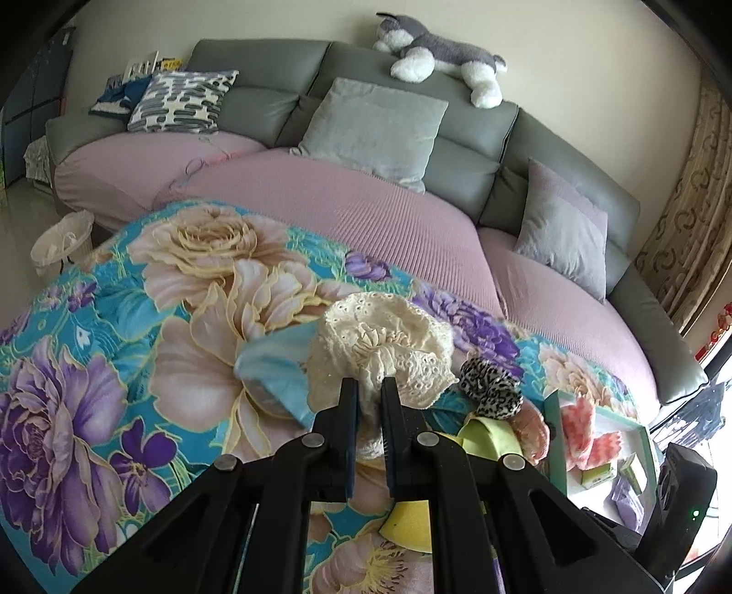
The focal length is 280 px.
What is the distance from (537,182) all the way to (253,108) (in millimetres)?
1065

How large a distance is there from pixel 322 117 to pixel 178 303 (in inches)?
30.01

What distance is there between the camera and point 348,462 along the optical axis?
7.2 cm

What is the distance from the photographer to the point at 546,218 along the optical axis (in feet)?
2.285

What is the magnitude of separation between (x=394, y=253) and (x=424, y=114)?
621 mm

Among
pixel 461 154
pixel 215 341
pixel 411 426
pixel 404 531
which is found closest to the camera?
pixel 411 426

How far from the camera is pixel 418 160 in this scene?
2.424ft

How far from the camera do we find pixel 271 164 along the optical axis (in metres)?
0.605

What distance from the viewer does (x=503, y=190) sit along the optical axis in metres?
0.851

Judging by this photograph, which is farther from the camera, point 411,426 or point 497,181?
point 497,181

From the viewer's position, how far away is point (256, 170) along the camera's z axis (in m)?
0.557

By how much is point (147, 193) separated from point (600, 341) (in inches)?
45.84

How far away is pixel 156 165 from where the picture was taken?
505 millimetres

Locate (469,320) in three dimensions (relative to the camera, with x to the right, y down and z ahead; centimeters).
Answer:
(15.2, 0.8, 38.7)

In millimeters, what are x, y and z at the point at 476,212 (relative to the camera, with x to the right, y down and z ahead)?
(396, -363, 898)

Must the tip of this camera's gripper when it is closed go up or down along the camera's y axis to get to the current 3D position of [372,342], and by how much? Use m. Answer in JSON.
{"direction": "up", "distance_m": 0.021}

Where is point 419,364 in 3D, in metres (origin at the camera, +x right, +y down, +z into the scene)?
(0.026, 0.023, 0.128)

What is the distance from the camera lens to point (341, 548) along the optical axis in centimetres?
15.1

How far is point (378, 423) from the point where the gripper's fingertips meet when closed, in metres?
0.023

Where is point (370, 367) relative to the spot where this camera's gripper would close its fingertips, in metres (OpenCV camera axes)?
(0.003, -0.012, -0.010)

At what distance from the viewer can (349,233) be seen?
46.4 centimetres

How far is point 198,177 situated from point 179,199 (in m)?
0.100

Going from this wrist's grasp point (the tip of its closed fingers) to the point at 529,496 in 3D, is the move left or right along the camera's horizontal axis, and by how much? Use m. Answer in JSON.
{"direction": "right", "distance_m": 0.041}

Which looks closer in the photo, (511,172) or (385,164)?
(385,164)

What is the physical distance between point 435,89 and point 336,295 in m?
0.924

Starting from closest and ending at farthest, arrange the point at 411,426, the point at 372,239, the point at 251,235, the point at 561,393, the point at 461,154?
the point at 411,426 → the point at 561,393 → the point at 251,235 → the point at 372,239 → the point at 461,154

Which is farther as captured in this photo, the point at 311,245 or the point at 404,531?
the point at 311,245
